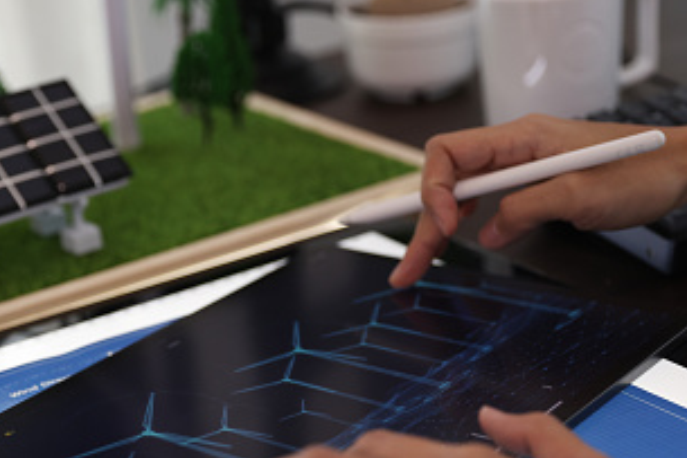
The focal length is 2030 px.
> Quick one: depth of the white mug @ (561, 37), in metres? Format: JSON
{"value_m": 1.021}
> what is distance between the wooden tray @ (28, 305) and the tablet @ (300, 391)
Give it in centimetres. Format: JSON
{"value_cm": 16.4}
